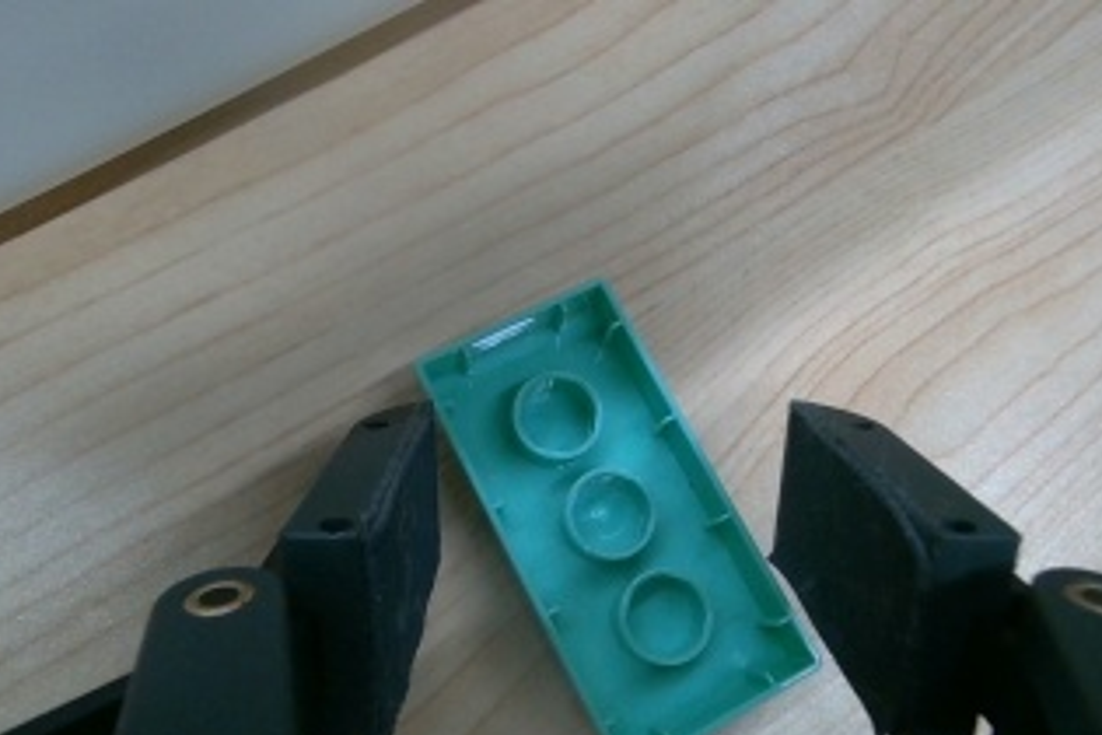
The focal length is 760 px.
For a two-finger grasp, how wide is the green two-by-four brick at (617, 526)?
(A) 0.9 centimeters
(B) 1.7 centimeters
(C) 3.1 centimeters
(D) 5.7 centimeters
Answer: C
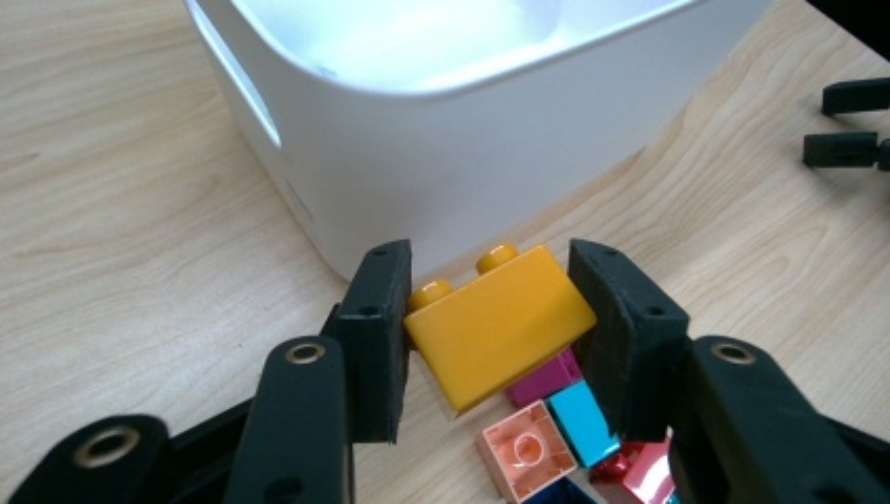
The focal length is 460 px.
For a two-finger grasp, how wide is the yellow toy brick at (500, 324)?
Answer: 2.0 centimeters.
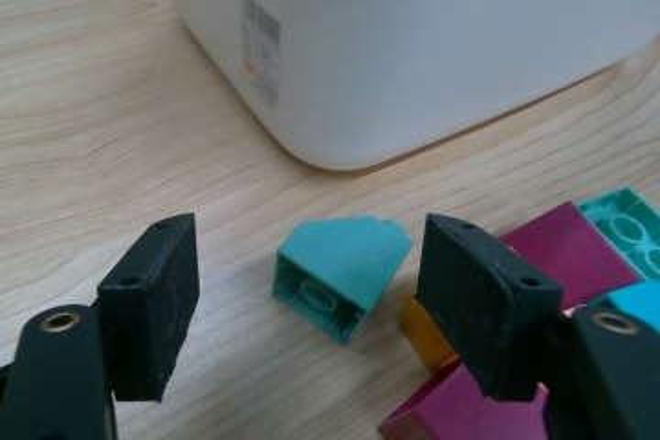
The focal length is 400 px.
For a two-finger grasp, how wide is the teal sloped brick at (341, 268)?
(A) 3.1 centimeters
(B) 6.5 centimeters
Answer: A
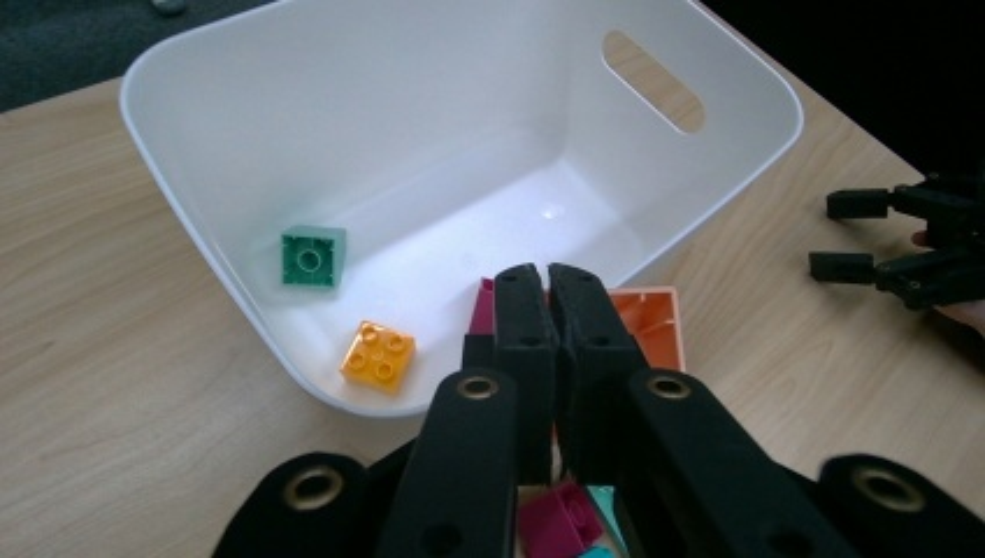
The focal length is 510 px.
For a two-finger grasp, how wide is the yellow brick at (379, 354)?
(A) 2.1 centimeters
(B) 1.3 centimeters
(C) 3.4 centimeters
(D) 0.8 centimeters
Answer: C
